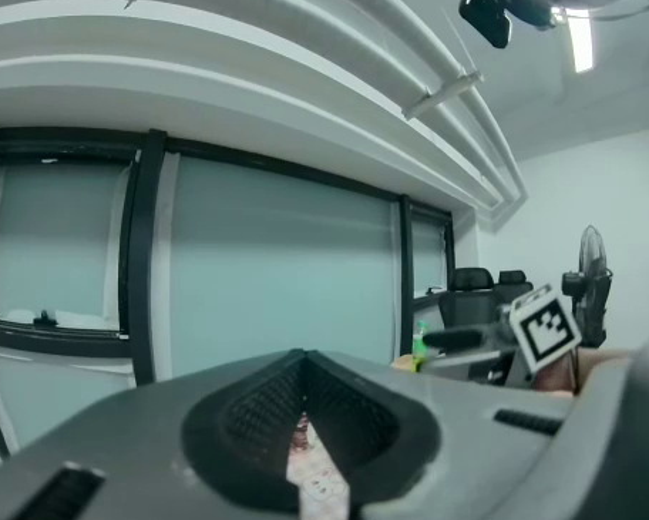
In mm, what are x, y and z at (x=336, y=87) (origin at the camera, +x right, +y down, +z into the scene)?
(65, -761, 786)

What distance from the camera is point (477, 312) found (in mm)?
1374

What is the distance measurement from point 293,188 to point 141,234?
2.581ft

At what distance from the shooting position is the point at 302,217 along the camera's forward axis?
117.7cm

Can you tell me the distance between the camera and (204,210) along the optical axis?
0.874 meters

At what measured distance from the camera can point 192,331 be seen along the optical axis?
84.1cm

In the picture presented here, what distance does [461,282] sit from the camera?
1455mm

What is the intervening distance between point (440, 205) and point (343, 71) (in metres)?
1.612

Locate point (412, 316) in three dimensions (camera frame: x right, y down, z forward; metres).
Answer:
(0.676, 0.443, 1.595)

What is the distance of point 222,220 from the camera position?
3.037ft

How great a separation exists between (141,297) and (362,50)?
1.232 meters

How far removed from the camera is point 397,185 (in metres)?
1.442

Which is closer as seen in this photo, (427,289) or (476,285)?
(476,285)

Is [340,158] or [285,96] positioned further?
[340,158]

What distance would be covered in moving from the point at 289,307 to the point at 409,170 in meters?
1.094

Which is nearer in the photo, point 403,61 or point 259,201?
point 403,61

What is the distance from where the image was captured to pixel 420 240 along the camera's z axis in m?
1.883

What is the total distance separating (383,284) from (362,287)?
0.227 m

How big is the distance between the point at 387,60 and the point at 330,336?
1.413 metres

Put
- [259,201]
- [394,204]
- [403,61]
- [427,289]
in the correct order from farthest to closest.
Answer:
1. [427,289]
2. [394,204]
3. [259,201]
4. [403,61]

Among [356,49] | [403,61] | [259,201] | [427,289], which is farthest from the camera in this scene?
[427,289]

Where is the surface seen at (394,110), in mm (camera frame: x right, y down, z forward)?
(391, -795, 979)

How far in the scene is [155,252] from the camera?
29.54 inches
